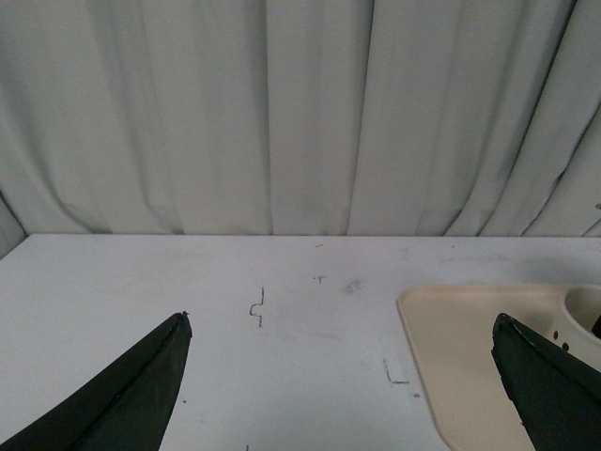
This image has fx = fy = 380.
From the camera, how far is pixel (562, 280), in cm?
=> 52.4 centimeters
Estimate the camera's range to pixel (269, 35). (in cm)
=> 41.9 centimeters
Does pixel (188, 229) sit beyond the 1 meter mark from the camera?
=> no
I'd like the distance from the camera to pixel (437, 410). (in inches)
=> 13.7 inches
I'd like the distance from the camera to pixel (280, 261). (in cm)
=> 55.4 centimeters
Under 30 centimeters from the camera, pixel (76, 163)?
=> no
